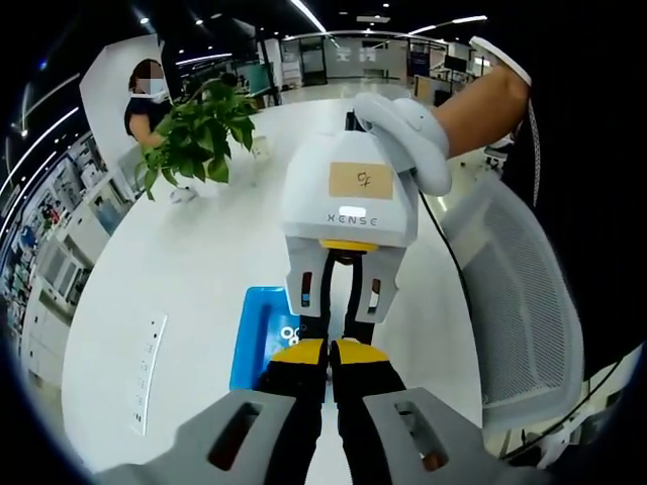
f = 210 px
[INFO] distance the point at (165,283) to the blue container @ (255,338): 0.29 meters
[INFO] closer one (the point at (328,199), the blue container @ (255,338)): The point at (328,199)
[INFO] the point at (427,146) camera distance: 0.07 meters
